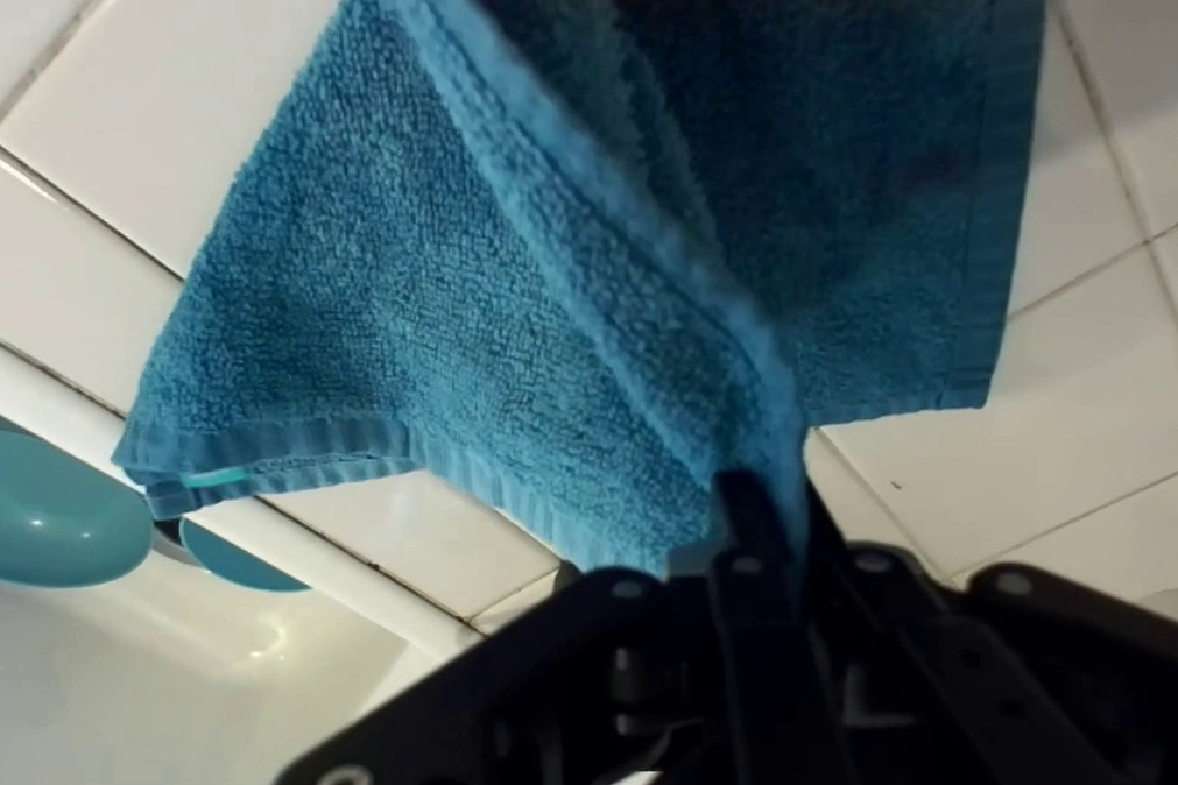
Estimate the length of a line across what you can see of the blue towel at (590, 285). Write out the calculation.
Physical size ≈ 22.3 cm
Opposite edges: (187, 285), (1008, 285)
Size in the image = 1008 - 187 = 821 px
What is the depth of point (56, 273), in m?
0.236
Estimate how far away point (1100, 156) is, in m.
0.232
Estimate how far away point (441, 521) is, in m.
0.315
